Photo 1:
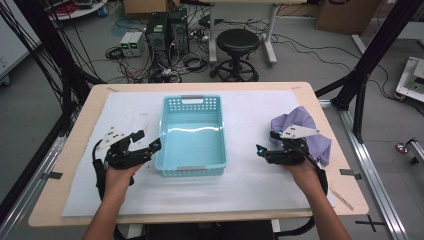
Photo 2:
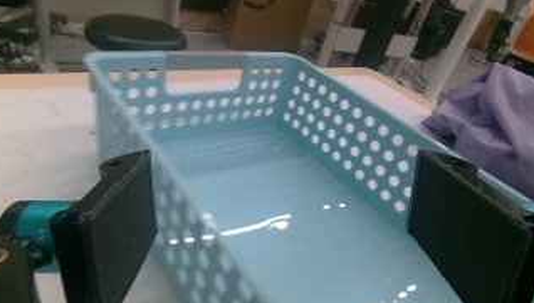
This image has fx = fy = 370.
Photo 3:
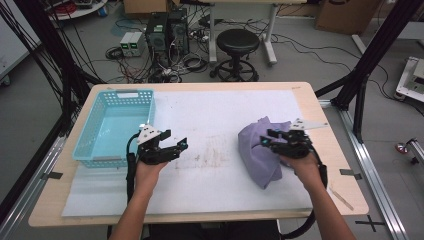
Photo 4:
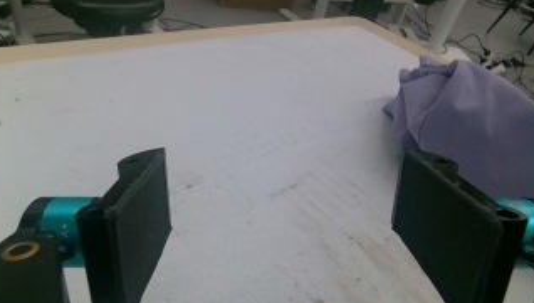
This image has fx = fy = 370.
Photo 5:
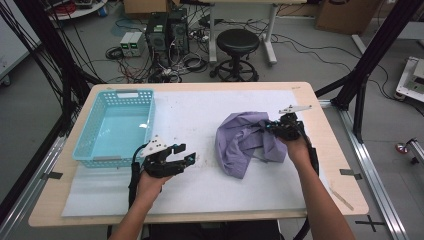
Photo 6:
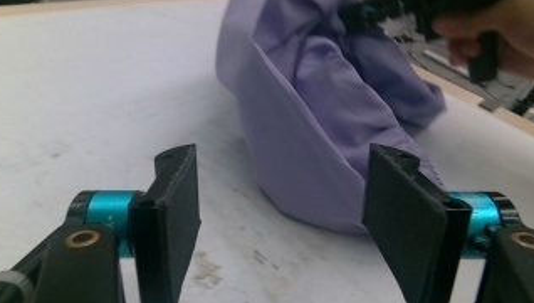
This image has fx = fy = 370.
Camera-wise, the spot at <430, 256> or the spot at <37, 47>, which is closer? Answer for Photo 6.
The spot at <430, 256> is closer to the camera.
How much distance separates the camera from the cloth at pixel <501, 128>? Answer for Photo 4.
About 26.7 cm from the camera.
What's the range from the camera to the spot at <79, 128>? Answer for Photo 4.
Close to 27.0 cm.
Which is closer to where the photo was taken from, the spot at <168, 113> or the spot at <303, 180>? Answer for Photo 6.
The nearer one is the spot at <303, 180>.
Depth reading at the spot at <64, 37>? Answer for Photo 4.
Around 168.6 cm.
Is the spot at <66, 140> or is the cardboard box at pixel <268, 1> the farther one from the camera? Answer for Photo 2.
Farther: the cardboard box at pixel <268, 1>
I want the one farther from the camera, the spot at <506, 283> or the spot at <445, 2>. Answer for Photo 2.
the spot at <445, 2>
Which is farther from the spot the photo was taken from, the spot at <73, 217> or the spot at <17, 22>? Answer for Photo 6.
The spot at <17, 22> is deeper.
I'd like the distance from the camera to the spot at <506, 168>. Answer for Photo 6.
It's 34.9 cm away.
